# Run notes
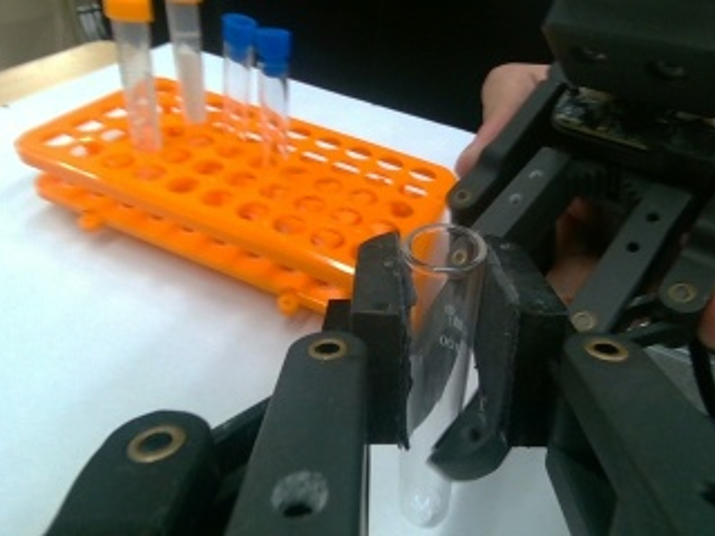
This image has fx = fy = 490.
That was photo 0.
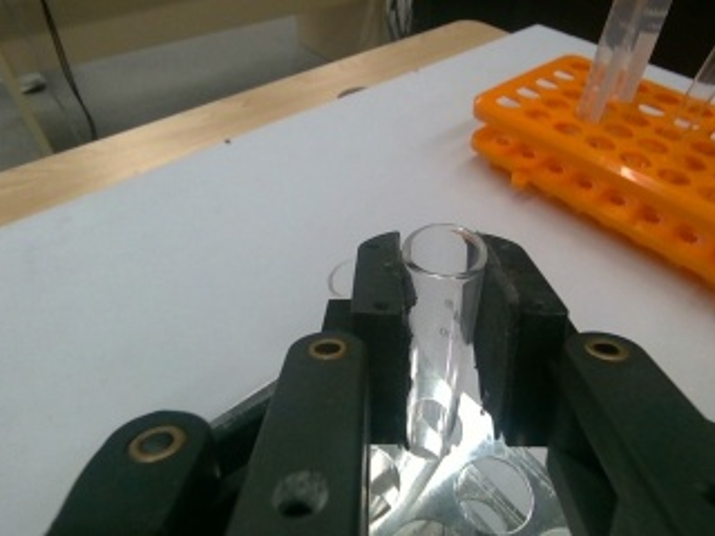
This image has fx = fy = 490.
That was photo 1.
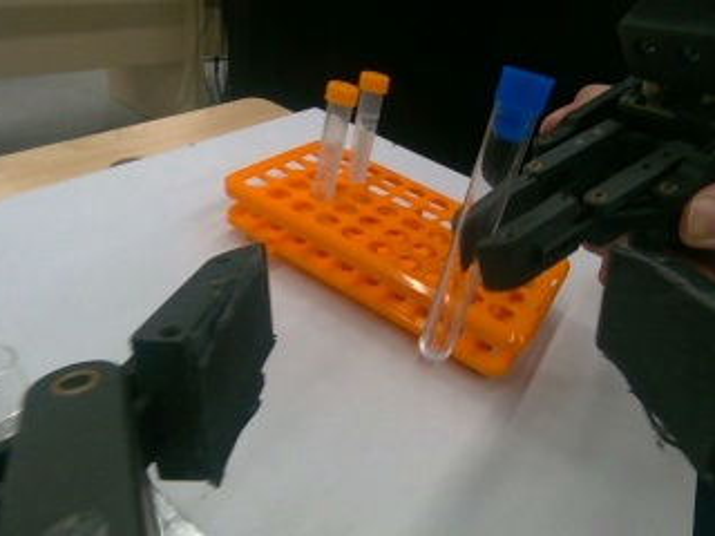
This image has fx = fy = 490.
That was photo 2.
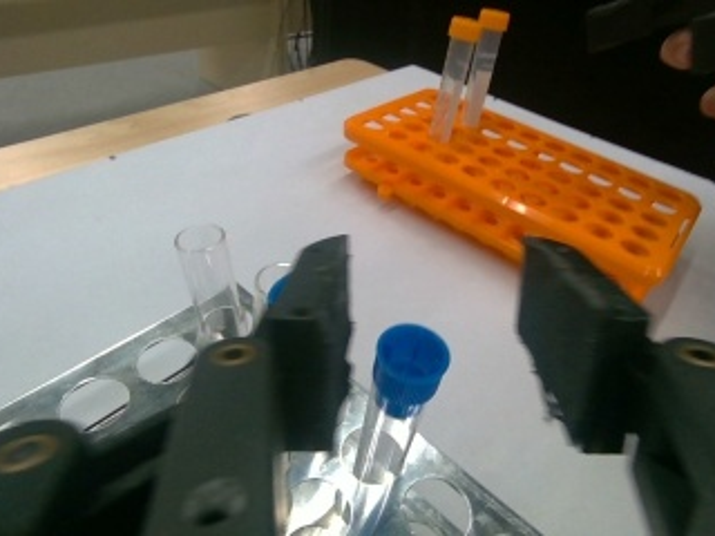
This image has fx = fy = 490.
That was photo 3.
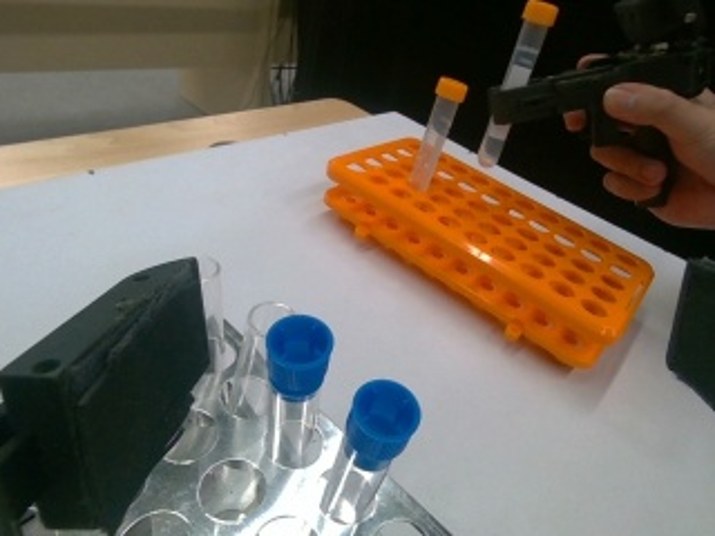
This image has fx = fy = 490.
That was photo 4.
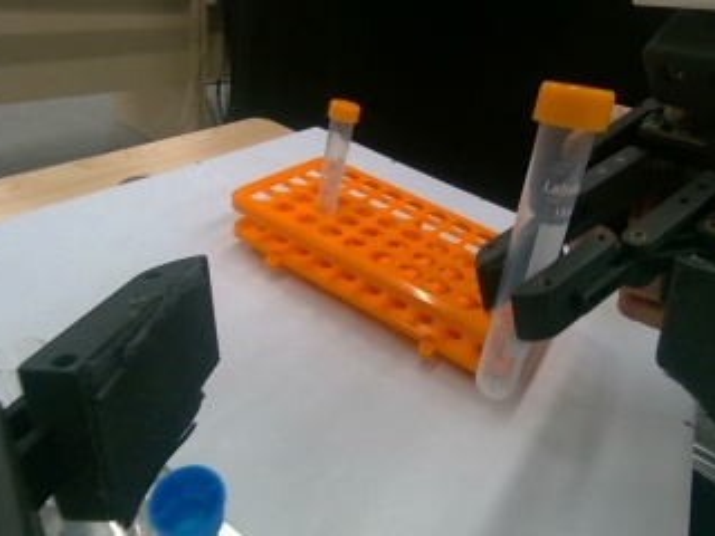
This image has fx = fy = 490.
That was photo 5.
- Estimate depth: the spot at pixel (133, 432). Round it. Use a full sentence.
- The distance from the camera to the spot at pixel (133, 432) is 3in.
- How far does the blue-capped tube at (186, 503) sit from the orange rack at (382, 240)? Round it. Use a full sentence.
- In the real scene, the orange rack at (382, 240) and the blue-capped tube at (186, 503) are separated by 9in, point to point.
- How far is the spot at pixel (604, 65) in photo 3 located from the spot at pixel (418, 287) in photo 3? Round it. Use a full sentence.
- Measured in 3D, the distance from the spot at pixel (604, 65) in photo 3 to the spot at pixel (418, 287) in photo 3 is 36in.
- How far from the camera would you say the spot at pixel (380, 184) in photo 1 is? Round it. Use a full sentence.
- The distance between the lens and the spot at pixel (380, 184) in photo 1 is 13in.
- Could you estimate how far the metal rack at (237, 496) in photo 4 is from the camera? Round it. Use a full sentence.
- The range from the camera to the metal rack at (237, 496) in photo 4 is 6in.
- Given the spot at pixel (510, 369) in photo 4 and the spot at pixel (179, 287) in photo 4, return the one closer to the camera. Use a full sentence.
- Comparing the spot at pixel (510, 369) in photo 4 with the spot at pixel (179, 287) in photo 4, the nearer to the camera is the spot at pixel (179, 287) in photo 4.
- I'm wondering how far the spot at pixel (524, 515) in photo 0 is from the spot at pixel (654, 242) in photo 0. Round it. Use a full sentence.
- From the spot at pixel (654, 242) in photo 0 to the spot at pixel (524, 515) in photo 0 it is 6in.
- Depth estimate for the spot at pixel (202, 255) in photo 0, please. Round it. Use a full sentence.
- Along the camera's viewing axis, the spot at pixel (202, 255) in photo 0 is 11in out.
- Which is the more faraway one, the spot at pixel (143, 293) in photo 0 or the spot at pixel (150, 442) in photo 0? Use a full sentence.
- Of the pair the spot at pixel (143, 293) in photo 0 and the spot at pixel (150, 442) in photo 0, the one farther out is the spot at pixel (143, 293) in photo 0.
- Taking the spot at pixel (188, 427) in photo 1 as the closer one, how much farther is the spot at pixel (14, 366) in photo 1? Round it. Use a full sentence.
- Relative to the spot at pixel (188, 427) in photo 1, the spot at pixel (14, 366) in photo 1 is further back by 7in.
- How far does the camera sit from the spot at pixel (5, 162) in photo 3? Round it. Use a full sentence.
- From the lens, the spot at pixel (5, 162) in photo 3 is about 16in away.
